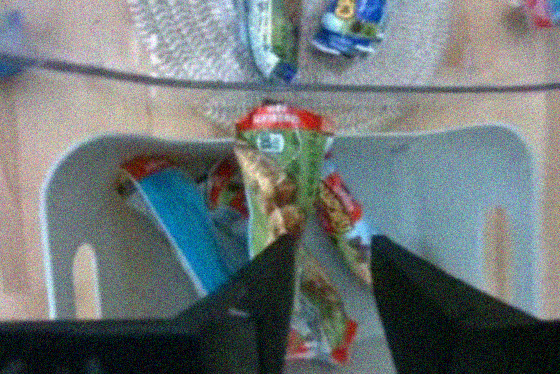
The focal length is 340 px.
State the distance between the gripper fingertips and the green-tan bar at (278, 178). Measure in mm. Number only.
34

